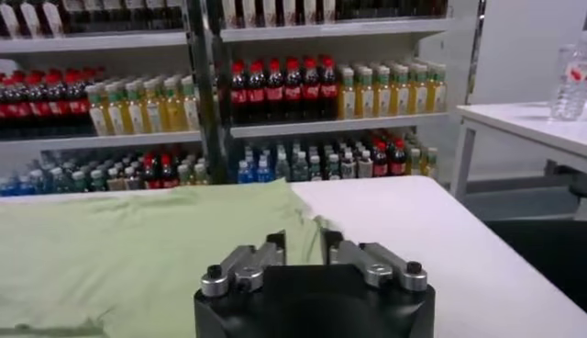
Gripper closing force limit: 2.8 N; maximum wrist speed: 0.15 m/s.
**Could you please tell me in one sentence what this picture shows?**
A robot gripper is over a white table with a light green cloth on it, with shelves of bottled drinks in the background.

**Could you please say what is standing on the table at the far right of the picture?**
A clear plastic bottle

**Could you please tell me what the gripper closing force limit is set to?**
The gripper closing force limit is set to 2.8 N.

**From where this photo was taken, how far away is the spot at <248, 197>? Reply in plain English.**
In this image, the depth of the spot at <248, 197> is roughly 482 millimeters.

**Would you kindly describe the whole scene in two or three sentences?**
In the foreground, a black and silver gripper points towards a white table partly covered by a pale green cloth. Behind the table, shelves hold rows of bottles, including dark ones with red caps and yellow ones with pale labels. Another white table stands on the right with a clear bottle on it.

